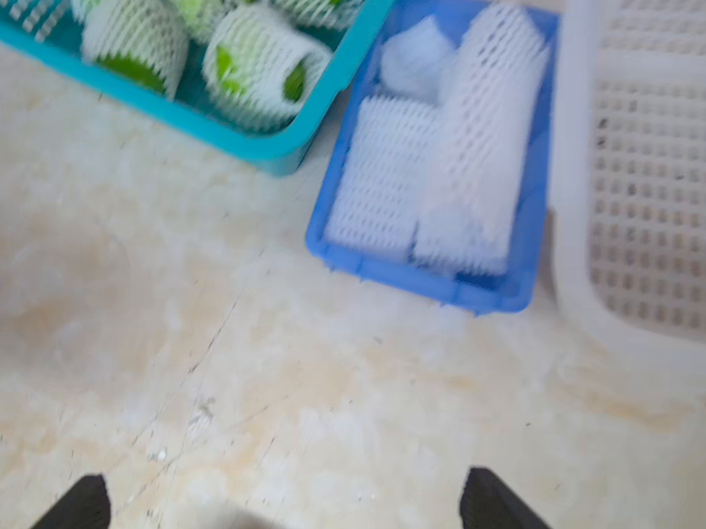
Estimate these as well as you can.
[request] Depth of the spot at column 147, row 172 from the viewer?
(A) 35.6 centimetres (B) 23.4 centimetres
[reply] (A) 35.6 centimetres
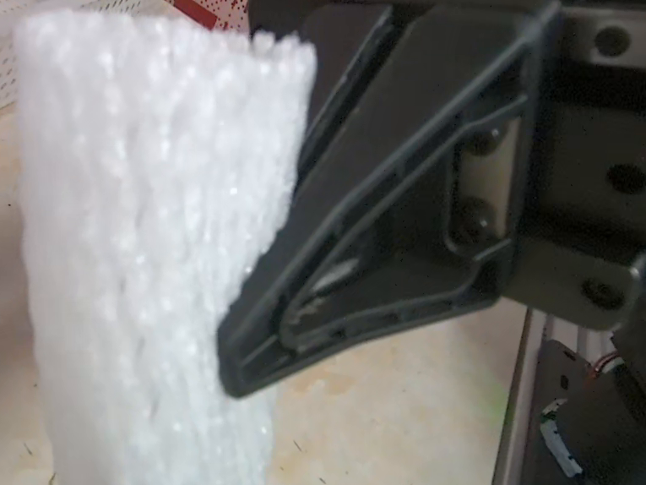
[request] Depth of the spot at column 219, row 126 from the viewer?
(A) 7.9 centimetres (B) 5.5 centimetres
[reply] (A) 7.9 centimetres
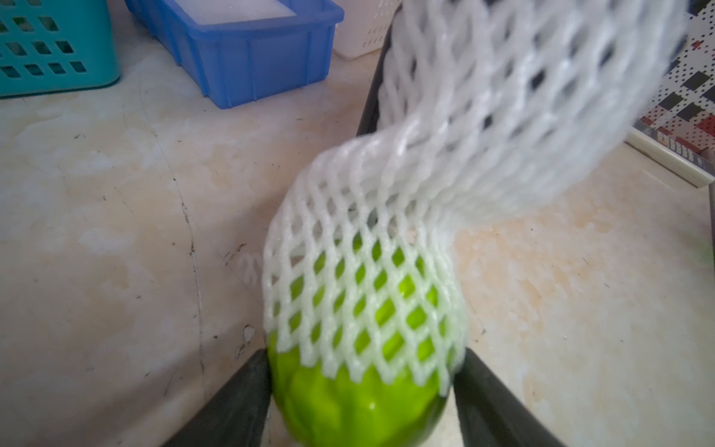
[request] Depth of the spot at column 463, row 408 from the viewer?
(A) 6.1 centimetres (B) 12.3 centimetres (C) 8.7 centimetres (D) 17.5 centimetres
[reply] (C) 8.7 centimetres
